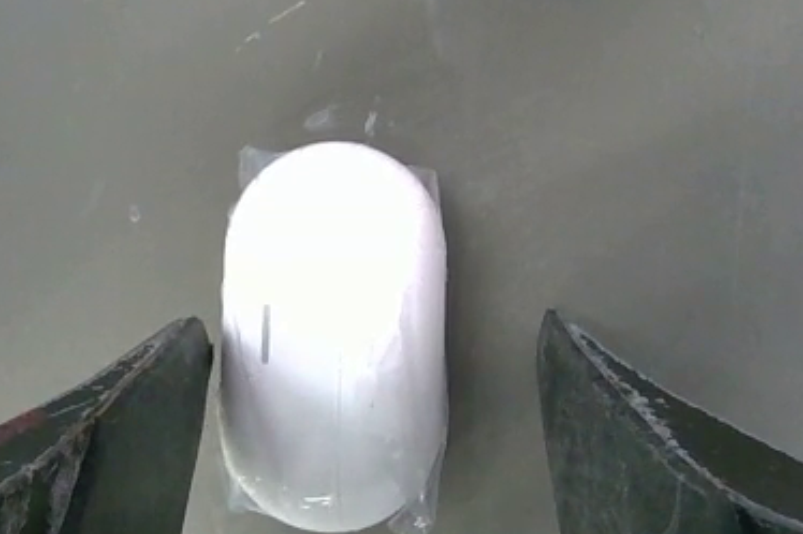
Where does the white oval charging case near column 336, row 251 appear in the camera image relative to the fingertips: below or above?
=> Above
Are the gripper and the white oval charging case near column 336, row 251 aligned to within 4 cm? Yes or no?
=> Yes
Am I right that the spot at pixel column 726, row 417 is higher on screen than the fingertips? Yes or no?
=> No
